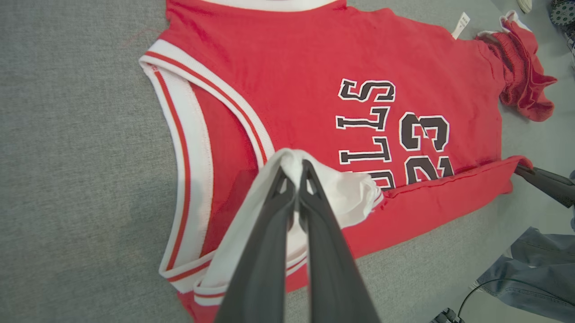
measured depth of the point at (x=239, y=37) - 17.2 cm
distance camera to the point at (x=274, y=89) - 17.8 cm
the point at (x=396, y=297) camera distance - 21.4 cm
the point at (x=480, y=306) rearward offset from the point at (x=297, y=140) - 56.9 cm
